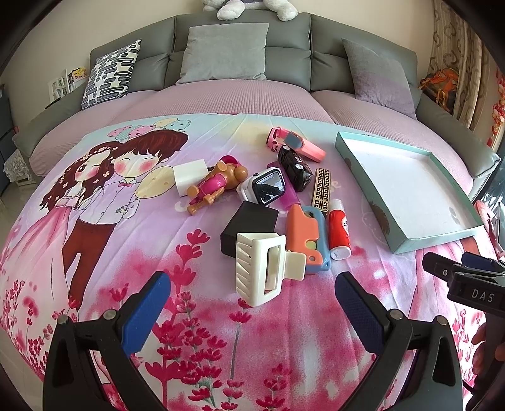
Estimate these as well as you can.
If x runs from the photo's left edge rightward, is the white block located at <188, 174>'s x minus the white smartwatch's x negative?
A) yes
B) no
A
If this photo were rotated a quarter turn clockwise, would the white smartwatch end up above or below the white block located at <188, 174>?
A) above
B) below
B
